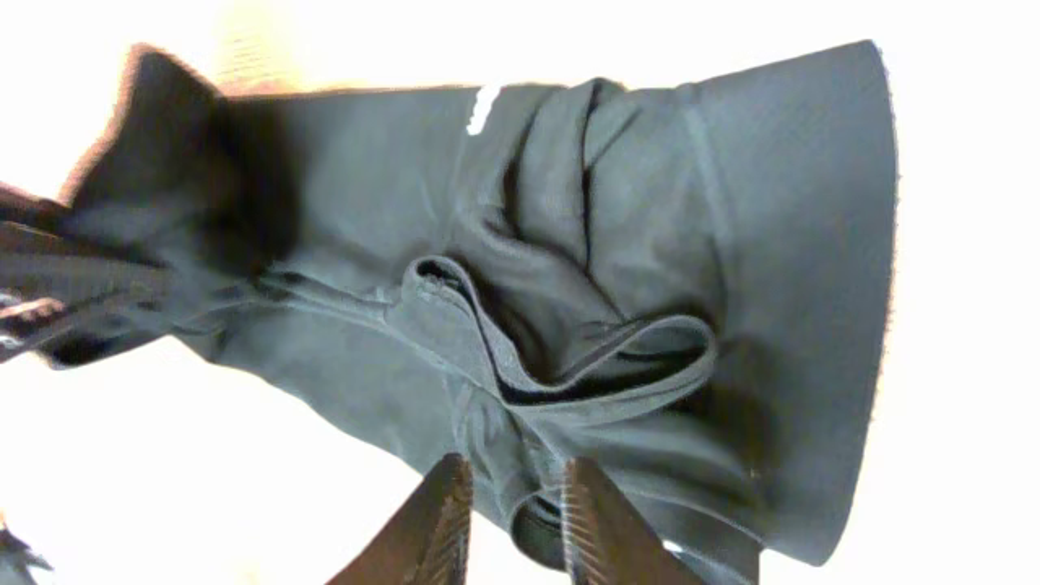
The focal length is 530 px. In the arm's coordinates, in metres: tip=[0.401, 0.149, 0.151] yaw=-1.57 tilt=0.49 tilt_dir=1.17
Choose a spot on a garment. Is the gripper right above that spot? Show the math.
Garment: pixel (572, 281)
Going straight down, the gripper lands at: (654, 319)
Error right in the image ≈ -0.037 m
Error up in the image ≈ 0.007 m
Image right, in the arm's axes = (cos(yaw), sin(yaw)) = (cos(-1.57), sin(-1.57)) = (0.001, -1.000)
Image up, in the arm's axes = (-sin(yaw), cos(yaw)) = (1.000, 0.001)
Move = error right × image right + error up × image up = -0.037 × (0.001, -1.000) + 0.007 × (1.000, 0.001) = (0.007, 0.037) m
New position = tip + move = (0.401, 0.149) + (0.007, 0.037) = (0.408, 0.186) m
Distance to move = √(0.007² + 0.037²) = 0.038 m
Lined up (within 0.02 m)? 0.038 ≥ 0.02, so no
